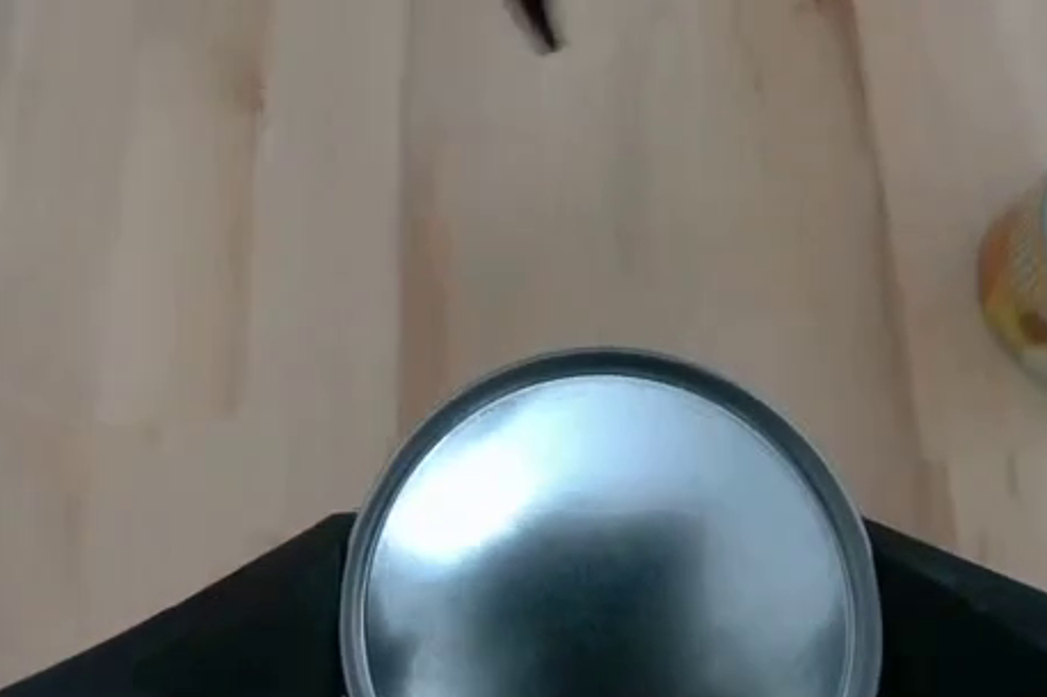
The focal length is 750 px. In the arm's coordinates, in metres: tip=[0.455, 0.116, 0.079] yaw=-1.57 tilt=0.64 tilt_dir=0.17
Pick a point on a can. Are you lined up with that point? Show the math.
Can: pixel (604, 615)
Spot straight below the gripper: (604, 542)
Error right in the image: about 0.000 m
Error up in the image: about -0.010 m
Image right, in the arm's axes = (cos(yaw), sin(yaw)) = (cos(-1.57), sin(-1.57)) = (0.001, -1.000)
Image up, in the arm's axes = (-sin(yaw), cos(yaw)) = (1.000, 0.001)
Move = error right * image right + error up * image up = 0.000 * (0.001, -1.000) + (-0.010) * (1.000, 0.001) = (-0.010, 0.000) m
New position = tip + move = (0.455, 0.116) + (-0.010, 0.000) = (0.445, 0.116) m
Distance to move = sqrt((-0.010)^2 + 0.000^2) = 0.010 m
Lined up (within 0.02 m)? 0.010 < 0.02, so yes
